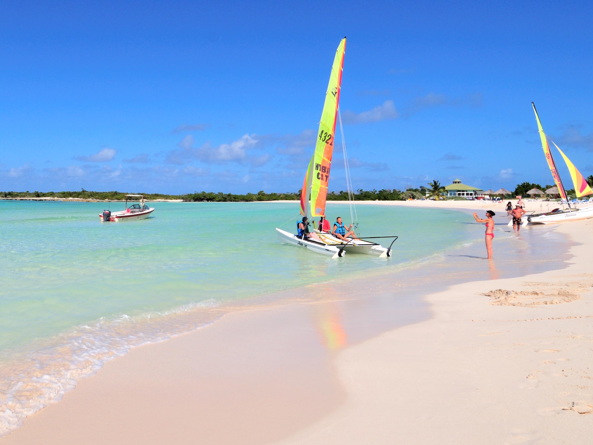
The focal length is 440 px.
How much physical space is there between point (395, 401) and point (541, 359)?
176 centimetres

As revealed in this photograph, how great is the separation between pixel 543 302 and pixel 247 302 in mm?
5315

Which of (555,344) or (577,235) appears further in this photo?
(577,235)

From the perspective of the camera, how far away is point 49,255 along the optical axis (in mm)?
16913

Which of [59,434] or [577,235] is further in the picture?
[577,235]

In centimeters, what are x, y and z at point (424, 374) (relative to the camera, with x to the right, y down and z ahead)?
(129, 152, 435)

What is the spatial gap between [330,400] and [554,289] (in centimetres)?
597

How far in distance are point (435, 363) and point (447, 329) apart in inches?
55.9

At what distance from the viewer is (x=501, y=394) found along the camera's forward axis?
12.3 ft

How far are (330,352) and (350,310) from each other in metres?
2.39

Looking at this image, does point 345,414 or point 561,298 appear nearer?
point 345,414

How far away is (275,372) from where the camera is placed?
4.75 metres

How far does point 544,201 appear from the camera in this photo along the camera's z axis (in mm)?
61194

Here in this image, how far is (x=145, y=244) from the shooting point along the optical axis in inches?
840

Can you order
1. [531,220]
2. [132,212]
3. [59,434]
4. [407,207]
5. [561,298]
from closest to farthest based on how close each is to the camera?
[59,434] → [561,298] → [531,220] → [132,212] → [407,207]

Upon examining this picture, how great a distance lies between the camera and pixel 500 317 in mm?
6298

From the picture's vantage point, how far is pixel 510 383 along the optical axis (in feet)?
12.9

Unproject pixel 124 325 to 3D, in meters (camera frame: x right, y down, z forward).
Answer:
(-2.83, 1.69, 7.24)

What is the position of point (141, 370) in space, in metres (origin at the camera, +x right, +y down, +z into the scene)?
(-1.76, 1.68, 4.98)

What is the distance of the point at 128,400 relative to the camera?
418 centimetres

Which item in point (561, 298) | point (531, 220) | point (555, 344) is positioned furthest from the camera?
point (531, 220)

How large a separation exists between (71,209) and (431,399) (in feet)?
262

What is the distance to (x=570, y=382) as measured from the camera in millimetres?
3768
